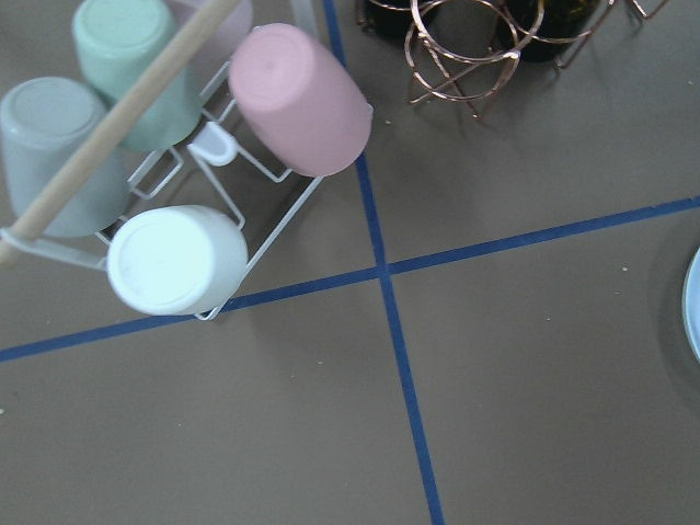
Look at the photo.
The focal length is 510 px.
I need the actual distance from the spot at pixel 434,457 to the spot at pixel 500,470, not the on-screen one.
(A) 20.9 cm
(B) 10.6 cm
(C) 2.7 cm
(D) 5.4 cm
(D)
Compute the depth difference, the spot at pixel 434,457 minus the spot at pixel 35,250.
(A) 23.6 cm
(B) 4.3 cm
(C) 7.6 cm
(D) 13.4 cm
(D)
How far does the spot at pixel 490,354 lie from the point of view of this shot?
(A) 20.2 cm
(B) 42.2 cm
(B)
